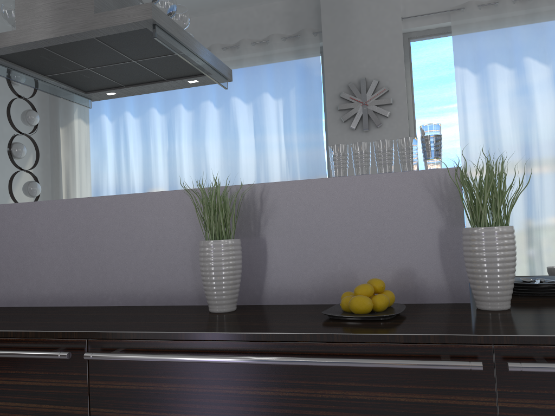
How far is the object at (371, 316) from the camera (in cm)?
144.7
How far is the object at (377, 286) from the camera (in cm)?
147.5
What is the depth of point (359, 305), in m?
1.370
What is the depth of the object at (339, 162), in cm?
174.8
